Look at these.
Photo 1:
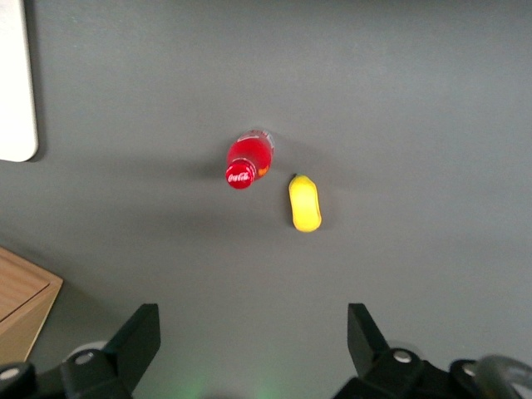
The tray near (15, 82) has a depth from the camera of forty-five centimetres.
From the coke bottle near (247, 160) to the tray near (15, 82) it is thirty-nine centimetres.
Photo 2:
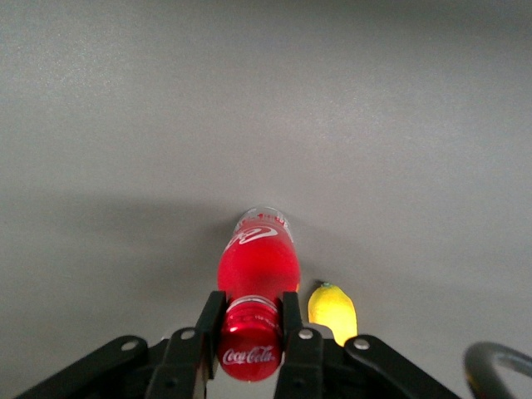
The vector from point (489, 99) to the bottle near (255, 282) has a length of twenty-seven centimetres.
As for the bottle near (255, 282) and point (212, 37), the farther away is point (212, 37).
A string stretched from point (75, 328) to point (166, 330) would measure nine centimetres.
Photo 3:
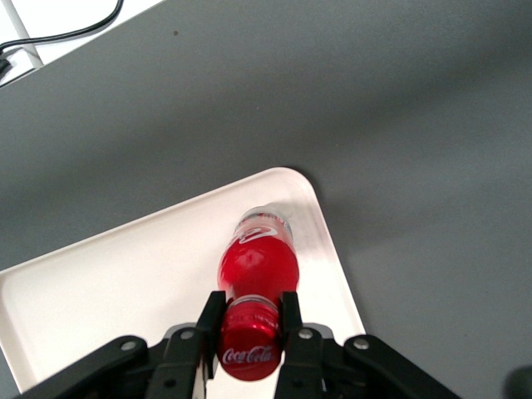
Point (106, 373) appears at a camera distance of nine centimetres.
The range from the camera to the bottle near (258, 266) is sixteen centimetres.
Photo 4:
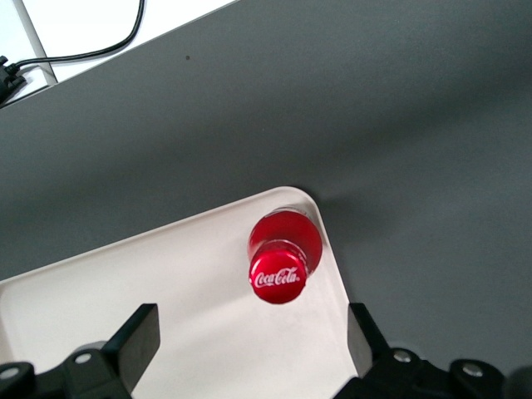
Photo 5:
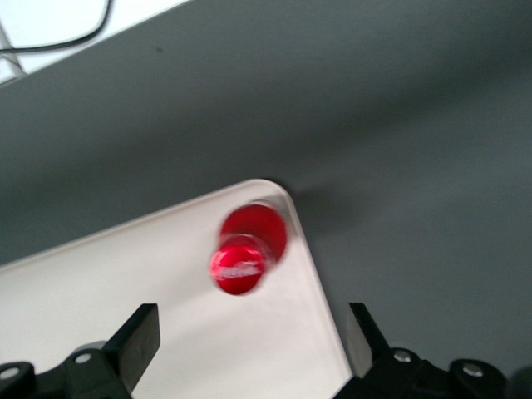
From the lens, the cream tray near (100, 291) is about thirty-three centimetres away.
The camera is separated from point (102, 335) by thirty-four centimetres.
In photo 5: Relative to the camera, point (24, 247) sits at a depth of thirty-three centimetres.
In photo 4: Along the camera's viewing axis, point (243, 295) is thirty-two centimetres out.
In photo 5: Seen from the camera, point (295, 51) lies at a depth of thirty-two centimetres.
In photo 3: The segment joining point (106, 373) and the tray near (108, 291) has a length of twenty-seven centimetres.
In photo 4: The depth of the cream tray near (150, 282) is thirty-three centimetres.
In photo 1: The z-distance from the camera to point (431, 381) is nine centimetres.
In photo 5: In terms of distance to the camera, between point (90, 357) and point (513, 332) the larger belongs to point (513, 332).
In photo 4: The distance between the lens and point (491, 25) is thirty-one centimetres.
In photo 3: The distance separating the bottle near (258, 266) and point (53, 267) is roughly twenty-nine centimetres.
